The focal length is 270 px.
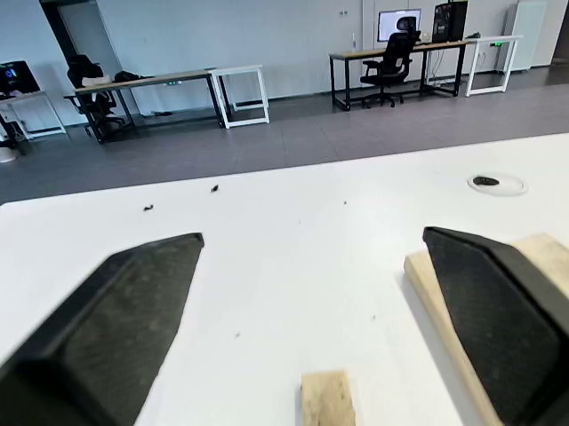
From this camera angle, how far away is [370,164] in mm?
426

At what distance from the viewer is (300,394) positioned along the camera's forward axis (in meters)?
0.16

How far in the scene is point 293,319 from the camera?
202mm

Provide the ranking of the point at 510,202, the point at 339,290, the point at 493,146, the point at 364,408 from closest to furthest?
the point at 364,408 < the point at 339,290 < the point at 510,202 < the point at 493,146

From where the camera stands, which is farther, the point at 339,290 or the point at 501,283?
the point at 339,290

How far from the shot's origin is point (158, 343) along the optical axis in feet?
0.22

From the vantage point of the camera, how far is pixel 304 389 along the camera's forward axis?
0.483 ft

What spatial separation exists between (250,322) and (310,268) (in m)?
0.07

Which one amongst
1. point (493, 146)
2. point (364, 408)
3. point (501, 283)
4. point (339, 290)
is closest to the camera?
point (501, 283)

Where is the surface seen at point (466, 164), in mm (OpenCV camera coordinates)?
(249, -91, 394)

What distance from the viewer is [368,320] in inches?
7.64

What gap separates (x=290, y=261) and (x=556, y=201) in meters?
0.31

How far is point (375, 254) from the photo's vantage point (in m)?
0.25

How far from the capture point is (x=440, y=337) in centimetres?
17.5

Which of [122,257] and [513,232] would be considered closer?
[122,257]

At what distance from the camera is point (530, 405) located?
5.0cm

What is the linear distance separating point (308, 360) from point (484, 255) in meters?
0.14

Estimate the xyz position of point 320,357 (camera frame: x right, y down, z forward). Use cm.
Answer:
(1.6, 8.5, 17.6)

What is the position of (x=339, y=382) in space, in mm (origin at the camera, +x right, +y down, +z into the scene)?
(24, 85, 148)

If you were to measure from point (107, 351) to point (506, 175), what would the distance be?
448 mm

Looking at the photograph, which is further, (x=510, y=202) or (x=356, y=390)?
(x=510, y=202)

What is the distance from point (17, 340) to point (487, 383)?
30.7 cm
